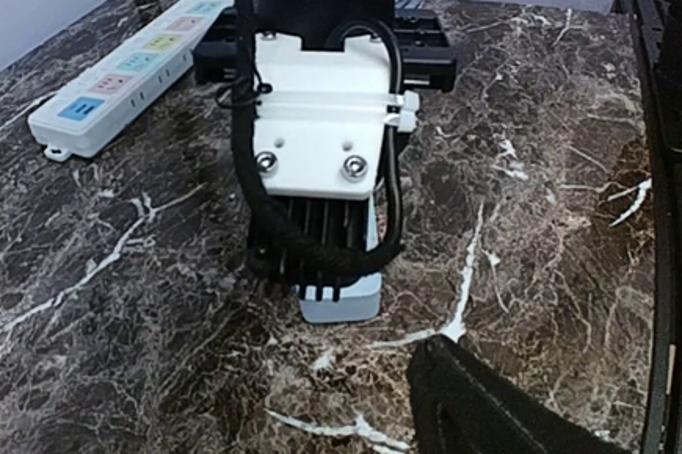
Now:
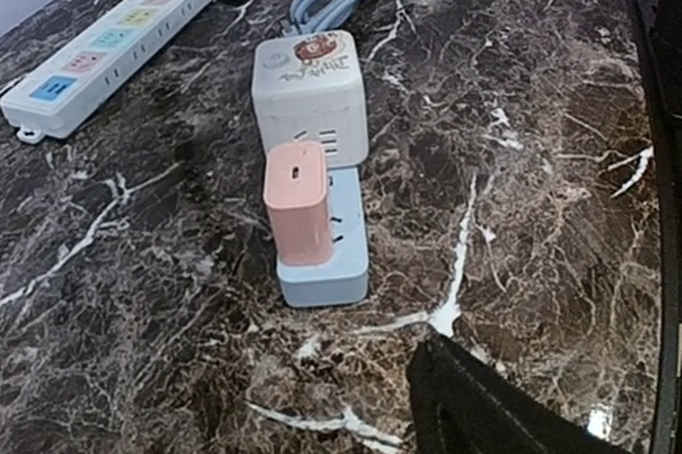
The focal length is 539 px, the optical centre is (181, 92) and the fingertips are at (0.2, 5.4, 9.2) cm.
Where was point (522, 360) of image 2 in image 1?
[522, 375]
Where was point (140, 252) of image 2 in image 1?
[165, 268]
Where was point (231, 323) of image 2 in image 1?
[252, 336]
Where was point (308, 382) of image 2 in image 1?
[323, 392]
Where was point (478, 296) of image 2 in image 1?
[482, 316]
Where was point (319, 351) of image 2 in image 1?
[333, 363]
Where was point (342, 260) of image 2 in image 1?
[357, 280]
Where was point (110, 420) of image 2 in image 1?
[136, 424]
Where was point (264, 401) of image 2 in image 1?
[282, 408]
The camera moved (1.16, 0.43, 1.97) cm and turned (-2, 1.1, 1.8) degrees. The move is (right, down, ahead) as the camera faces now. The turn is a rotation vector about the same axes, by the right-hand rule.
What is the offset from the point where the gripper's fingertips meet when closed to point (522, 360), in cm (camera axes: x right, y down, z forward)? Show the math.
In image 1: (522, 375)
Lens distortion: too large to triangulate
Estimated depth: about 18.5 cm
Right of the camera: about 15.2 cm
Down from the camera: about 11.9 cm
From the fingertips = (right, down, depth) - fingertips = (15.2, 11.9, 18.5) - (0.2, 5.4, 9.2) = (15.0, 6.5, 9.3) cm
Between the fingers? no
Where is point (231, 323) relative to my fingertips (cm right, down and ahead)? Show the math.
In image 1: (252, 336)
Lens distortion: too large to triangulate
Estimated depth: about 25.4 cm
Right of the camera: about 2.5 cm
Down from the camera: about 11.6 cm
From the fingertips = (right, down, depth) - fingertips = (2.5, 11.6, 25.4) - (0.2, 5.4, 9.2) = (2.3, 6.2, 16.2) cm
Between the fingers? no
